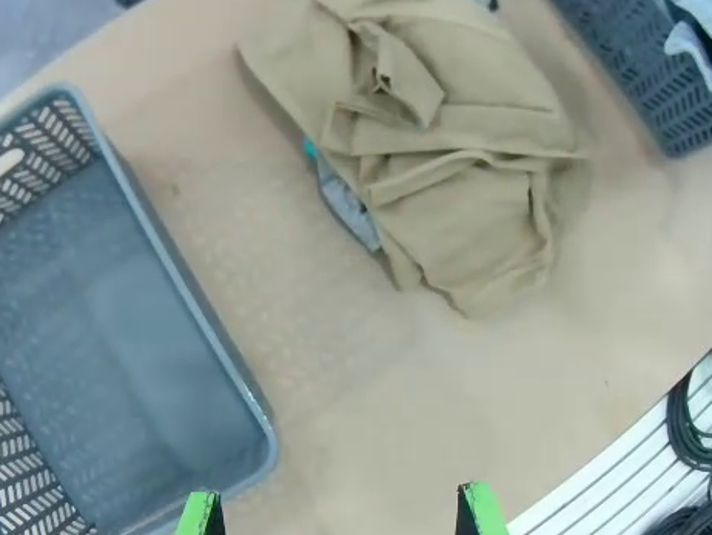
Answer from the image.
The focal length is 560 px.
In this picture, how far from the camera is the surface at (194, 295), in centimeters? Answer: 35.0
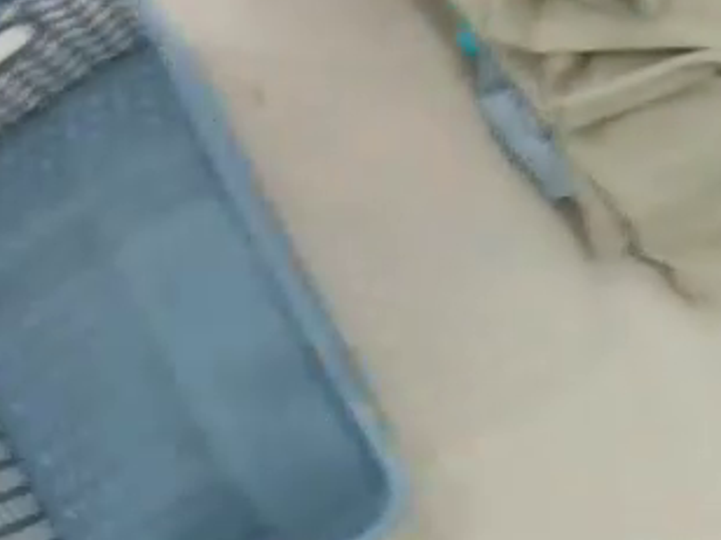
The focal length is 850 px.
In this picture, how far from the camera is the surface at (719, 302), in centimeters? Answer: 44.1
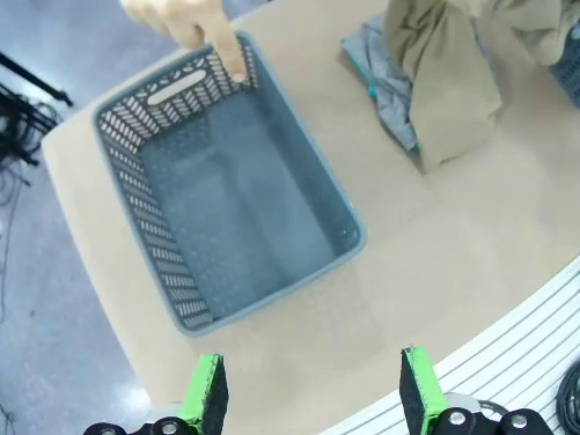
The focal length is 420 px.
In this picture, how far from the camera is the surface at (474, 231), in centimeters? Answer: 54.3
